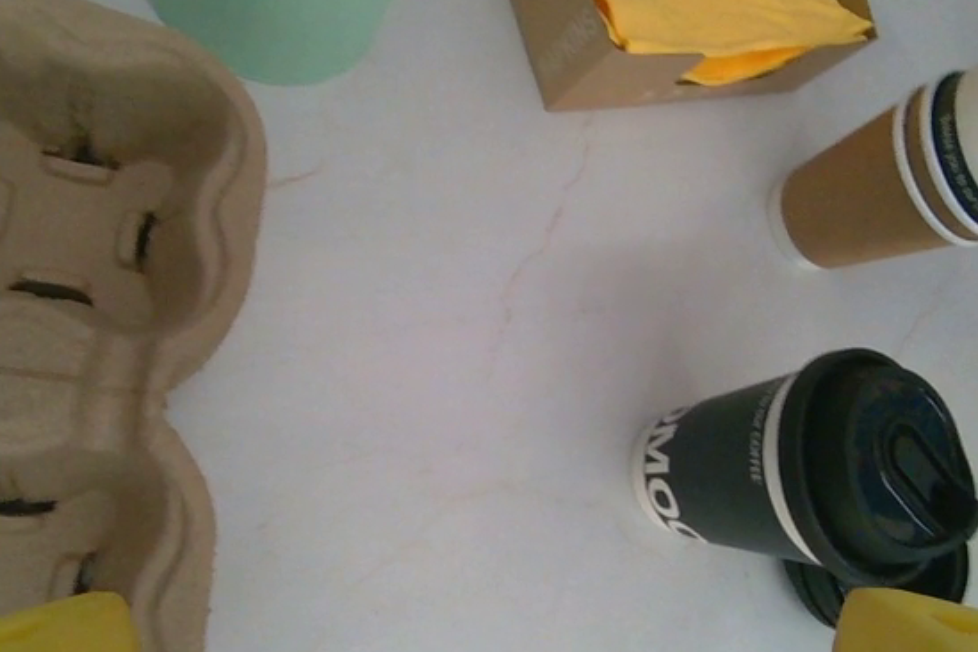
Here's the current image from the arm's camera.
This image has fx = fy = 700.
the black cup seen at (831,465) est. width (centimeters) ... 7.8
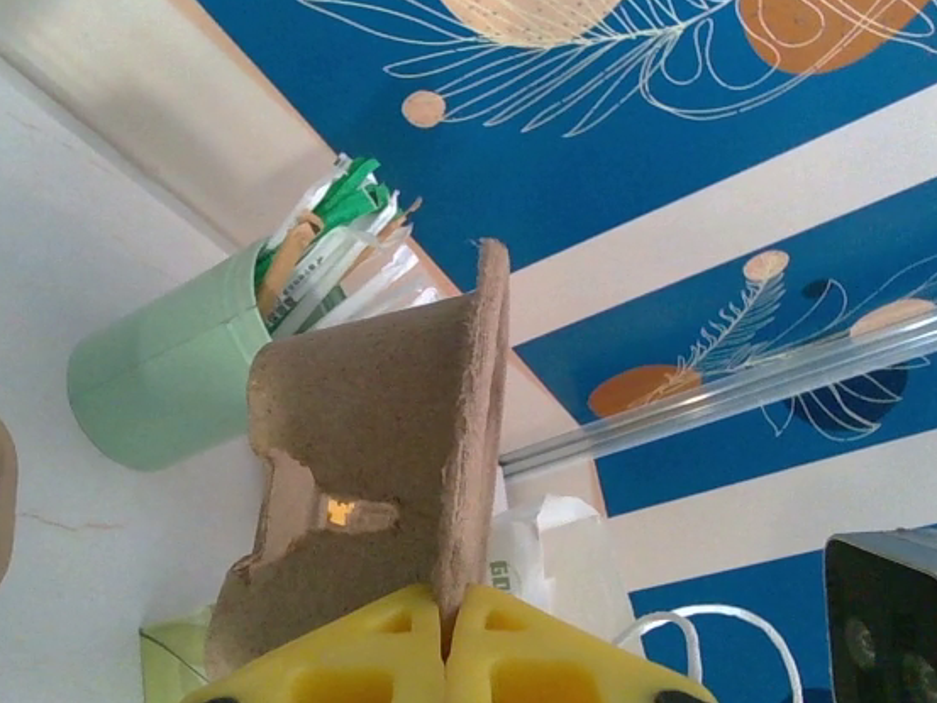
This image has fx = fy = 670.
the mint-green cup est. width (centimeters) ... 9.6
